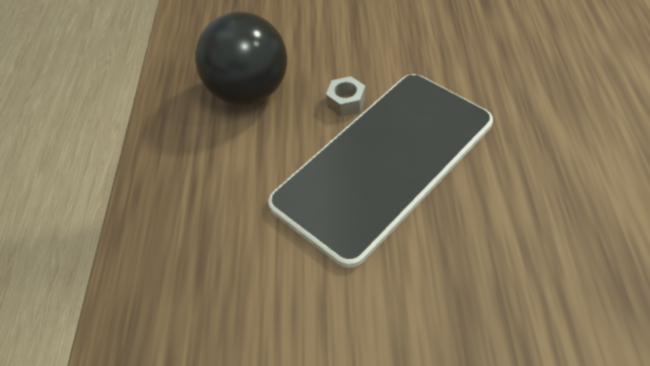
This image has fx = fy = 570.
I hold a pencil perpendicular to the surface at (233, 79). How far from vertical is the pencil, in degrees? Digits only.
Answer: 75
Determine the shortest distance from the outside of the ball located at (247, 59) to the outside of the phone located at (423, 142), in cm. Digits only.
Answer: 5.7
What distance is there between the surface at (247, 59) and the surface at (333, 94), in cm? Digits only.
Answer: 6.9
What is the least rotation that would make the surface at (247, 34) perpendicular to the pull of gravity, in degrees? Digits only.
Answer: 25
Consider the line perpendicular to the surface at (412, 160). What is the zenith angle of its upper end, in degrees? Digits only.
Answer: 0
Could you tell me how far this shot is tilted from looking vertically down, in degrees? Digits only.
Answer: 37
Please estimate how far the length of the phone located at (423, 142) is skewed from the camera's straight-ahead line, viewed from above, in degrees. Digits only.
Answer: 47
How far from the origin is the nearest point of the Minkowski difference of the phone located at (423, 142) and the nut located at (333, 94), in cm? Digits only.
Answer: 0.5
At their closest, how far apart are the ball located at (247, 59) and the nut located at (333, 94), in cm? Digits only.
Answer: 3.3
